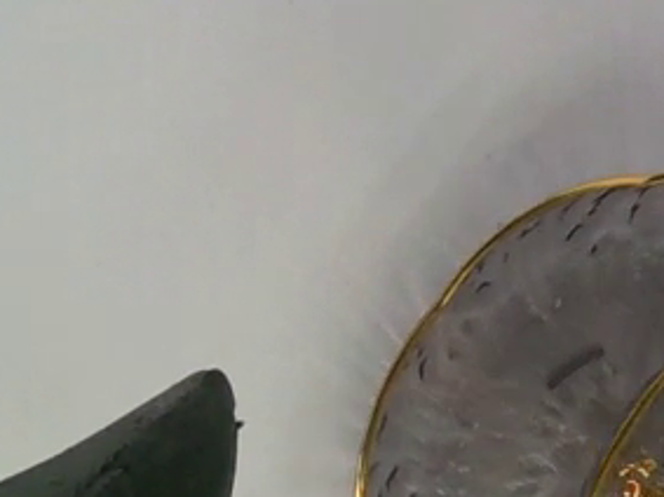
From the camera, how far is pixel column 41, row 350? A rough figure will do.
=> Close to 0.34 metres.
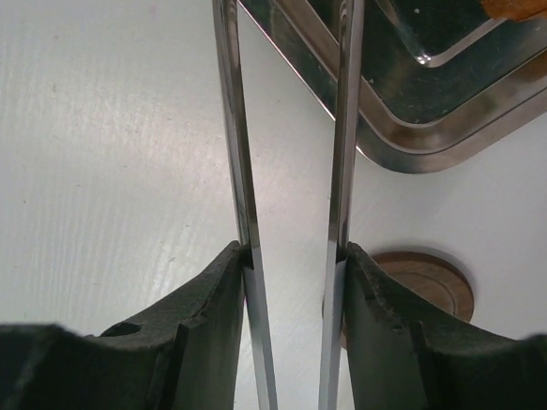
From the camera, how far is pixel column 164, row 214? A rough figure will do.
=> Close to 0.22 metres.
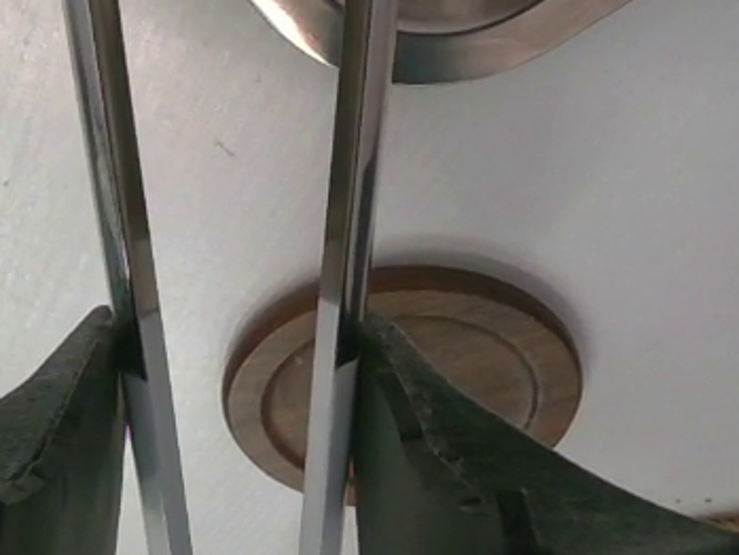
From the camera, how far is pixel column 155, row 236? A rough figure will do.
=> Close to 0.20 metres.
